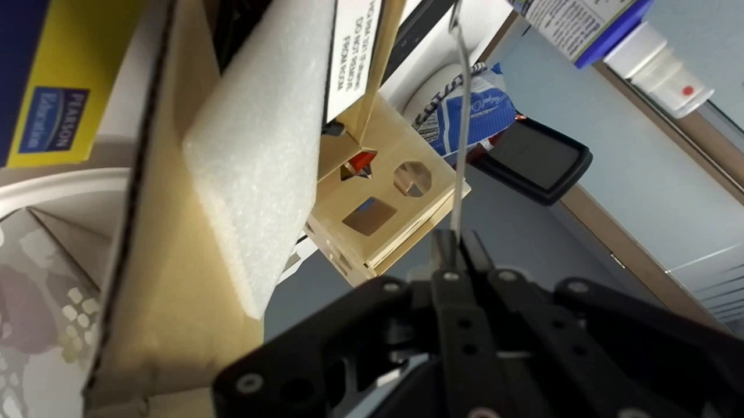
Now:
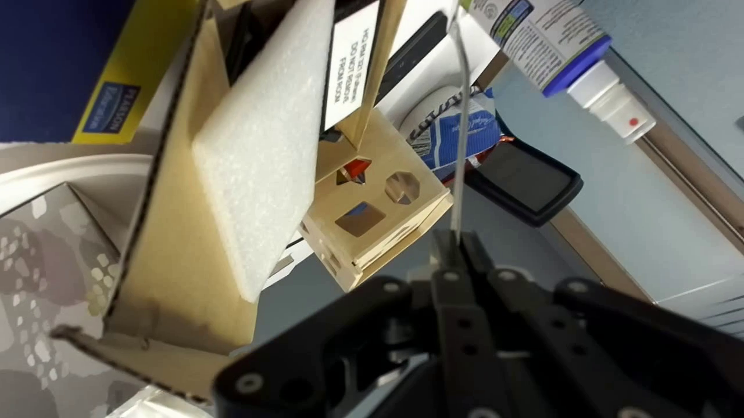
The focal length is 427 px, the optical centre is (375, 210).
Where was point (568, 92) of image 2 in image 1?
[605, 61]
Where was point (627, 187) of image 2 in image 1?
[635, 157]
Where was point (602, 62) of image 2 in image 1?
[646, 24]
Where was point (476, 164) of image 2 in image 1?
[489, 146]
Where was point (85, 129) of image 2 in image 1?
[22, 148]
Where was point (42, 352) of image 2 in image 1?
[11, 411]
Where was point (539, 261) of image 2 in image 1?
[548, 237]
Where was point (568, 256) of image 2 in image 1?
[576, 230]
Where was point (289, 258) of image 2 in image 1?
[295, 256]
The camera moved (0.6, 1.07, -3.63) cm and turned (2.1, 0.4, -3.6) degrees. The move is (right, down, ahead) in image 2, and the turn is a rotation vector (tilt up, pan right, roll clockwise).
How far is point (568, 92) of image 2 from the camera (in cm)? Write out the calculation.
In image 1: (605, 61)
Lens distortion: small
Without the rotation = (605, 61) rotated by (-2.1, -0.4, 3.6) degrees = (607, 93)
Disparity in x = 607 - 568 = 39 px
Pixels from centre = 607 - 375 = 232 px
Depth = (focal length × move right - pixels from centre × move ahead) / disparity = (427 × 0.6 - 232 × (-3.63)) / 39 = (256.2 - (-842.16)) / 39 = 1098.36 / 39 = 28.2 cm
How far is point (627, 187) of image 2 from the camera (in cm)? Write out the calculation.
In image 1: (635, 157)
Lens distortion: small
Without the rotation = (635, 157) rotated by (-2.1, -0.4, 3.6) degrees = (632, 189)
Disparity in x = 632 - 627 = 5 px, too small to triangulate
Estimated depth ≈ 224.0 cm
